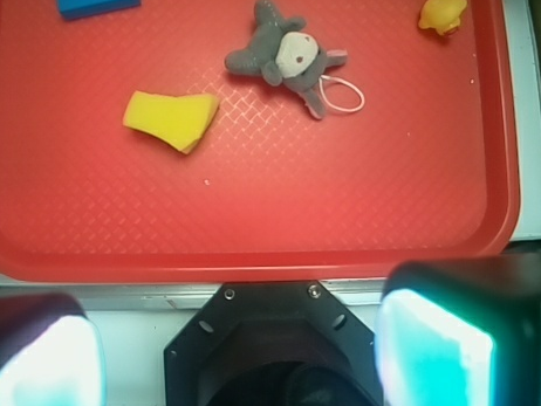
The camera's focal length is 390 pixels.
**camera to pixel (254, 262) distance pls
A rough figure will do.**
Along the camera's viewing axis, pixel (254, 262) is 28 centimeters out.

**Point to the red plastic tray.**
(238, 234)

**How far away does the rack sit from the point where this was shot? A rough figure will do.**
I can't find the rack in this picture.

**Roughly how far is pixel (46, 143) from the yellow sponge seen at (170, 118) in the actual scene? A rough figure will do.**
From pixel (46, 143) to the yellow sponge seen at (170, 118) it is 10 centimeters.

**Does this frame include the small grey stuffed animal? Return a boolean.**
true

**Give a pixel on a little yellow rubber duck, and its distance along the optical axis in cm.**
(444, 11), 28 centimeters

